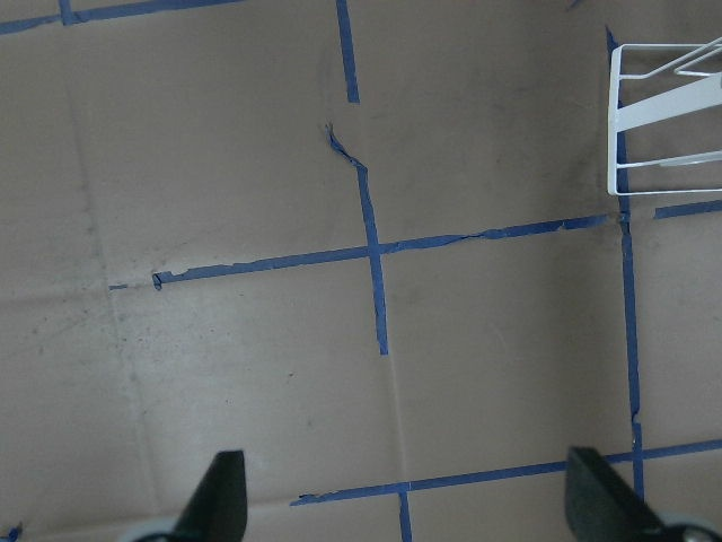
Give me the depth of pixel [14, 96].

Maybe 46.4 cm.

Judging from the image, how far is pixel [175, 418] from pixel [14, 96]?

32.9 cm

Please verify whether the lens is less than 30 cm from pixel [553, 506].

No

